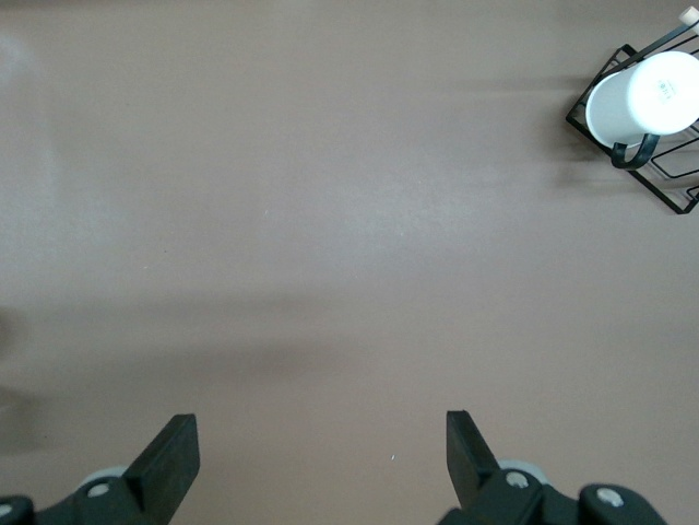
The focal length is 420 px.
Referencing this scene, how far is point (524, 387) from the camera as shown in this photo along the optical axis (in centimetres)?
60.8

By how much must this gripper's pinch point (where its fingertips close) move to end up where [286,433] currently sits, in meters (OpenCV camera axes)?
(-0.083, 0.182, 0.438)

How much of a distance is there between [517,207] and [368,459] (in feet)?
1.373

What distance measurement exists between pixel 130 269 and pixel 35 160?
19.6cm

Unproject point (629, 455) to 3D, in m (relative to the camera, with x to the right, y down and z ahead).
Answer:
(0.409, 0.282, 0.617)

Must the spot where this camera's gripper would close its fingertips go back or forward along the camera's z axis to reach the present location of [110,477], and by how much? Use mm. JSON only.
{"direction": "back", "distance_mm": 54}

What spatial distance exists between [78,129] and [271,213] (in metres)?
0.287

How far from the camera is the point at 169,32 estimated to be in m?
0.570

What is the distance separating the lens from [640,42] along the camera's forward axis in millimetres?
586

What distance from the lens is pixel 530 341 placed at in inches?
23.83

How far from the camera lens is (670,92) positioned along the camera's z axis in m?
0.431

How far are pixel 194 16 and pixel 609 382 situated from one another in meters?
0.780

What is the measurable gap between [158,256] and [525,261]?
51.6cm

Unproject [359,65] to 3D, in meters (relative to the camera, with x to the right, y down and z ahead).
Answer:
(0.010, -0.274, 0.579)

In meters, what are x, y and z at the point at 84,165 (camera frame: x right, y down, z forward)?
(-0.368, -0.135, 0.575)

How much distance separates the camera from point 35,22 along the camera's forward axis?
564mm

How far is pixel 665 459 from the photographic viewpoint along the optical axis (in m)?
0.619

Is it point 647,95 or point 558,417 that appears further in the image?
point 558,417

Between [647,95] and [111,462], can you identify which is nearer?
[647,95]

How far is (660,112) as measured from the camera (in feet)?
1.428

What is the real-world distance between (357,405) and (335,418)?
36 mm

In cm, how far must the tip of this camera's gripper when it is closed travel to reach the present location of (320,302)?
43.2

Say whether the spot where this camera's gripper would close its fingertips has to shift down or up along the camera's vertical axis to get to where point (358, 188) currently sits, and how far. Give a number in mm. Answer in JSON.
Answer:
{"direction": "up", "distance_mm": 165}

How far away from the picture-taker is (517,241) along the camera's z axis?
0.598 m
